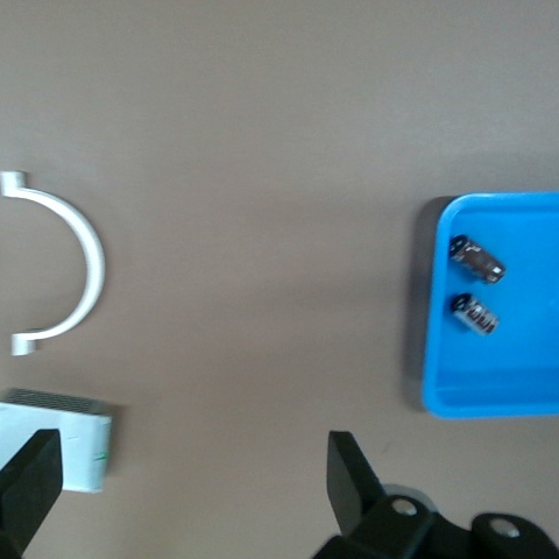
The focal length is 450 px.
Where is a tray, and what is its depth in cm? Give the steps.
Position in the image: (530, 367)
Opposite edges: (507, 193), (507, 415)
Span in the image = 415 - 193 = 222 px
Actual span ≈ 26.0 cm
Distance from the camera = focal length · actual span / span in the image = 450 · 26.0 / 222 = 52.7 cm
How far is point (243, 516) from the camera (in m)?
0.579
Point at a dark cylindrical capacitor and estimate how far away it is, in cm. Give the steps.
Position in the image: (468, 309)
Opposite edges: (454, 298), (492, 329)
Span in the image = √((492 - 454)² + (329 - 298)²) = 49 px
Actual span ≈ 5.5 cm
Distance from the camera = focal length · actual span / span in the image = 450 · 5.5 / 49 = 50.5 cm
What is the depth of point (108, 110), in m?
0.466
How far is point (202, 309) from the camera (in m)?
0.518
